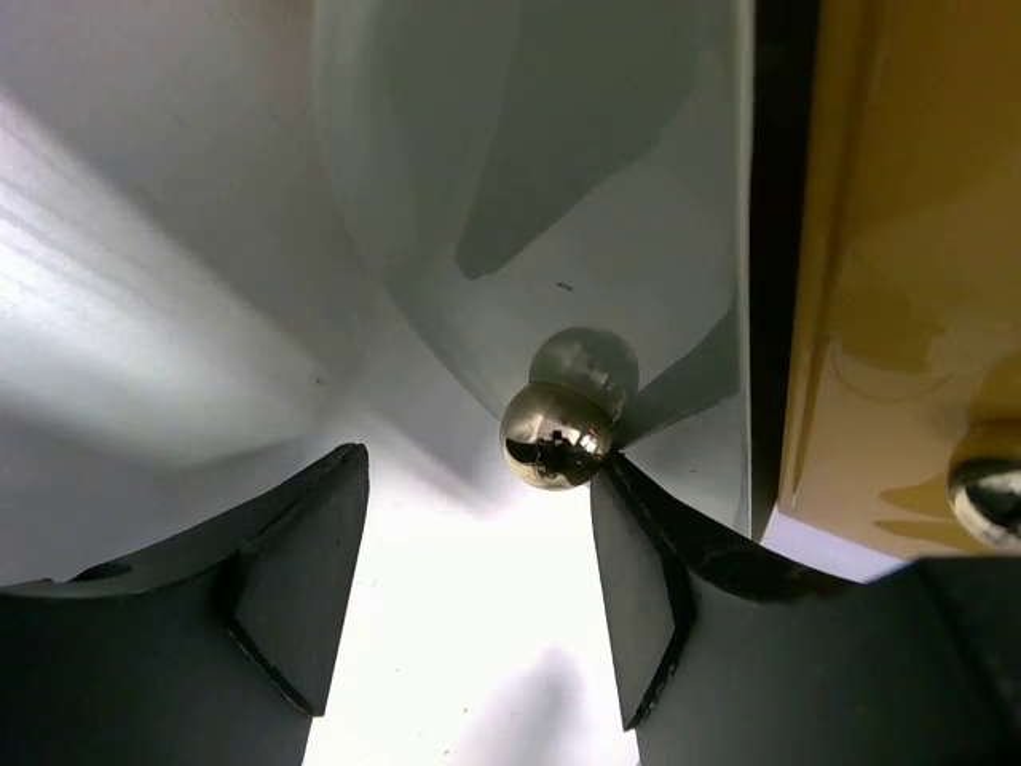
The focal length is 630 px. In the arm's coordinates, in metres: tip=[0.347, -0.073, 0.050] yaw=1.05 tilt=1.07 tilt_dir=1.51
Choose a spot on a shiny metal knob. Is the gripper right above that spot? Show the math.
Shiny metal knob: pixel (555, 434)
Where the gripper would land: (352, 414)
Error right in the picture ≈ -0.009 m, ignoring height (the point only appears right of the landing spot because of the viewpoint)
Error up in the picture ≈ 0.020 m, ignoring height (the point only appears below the landing spot because of the viewpoint)
Picture right, in the arm's axes = (cos(yaw), sin(yaw)) = (cos(1.05), sin(1.05)) = (0.498, 0.867)
Picture up, in the arm's axes = (-sin(yaw), cos(yaw)) = (-0.867, 0.498)
Move = error right · picture right + error up · picture up = -0.009 · (0.498, 0.867) + 0.020 · (-0.867, 0.498) = (-0.022, 0.002) m
Target = tip + move = (0.347, -0.073) + (-0.022, 0.002) = (0.325, -0.071) m
Length of the move = √((-0.022)² + 0.002²) = 0.022 m
Lined up (within 0.02 m)? 0.022 ≥ 0.02, so no
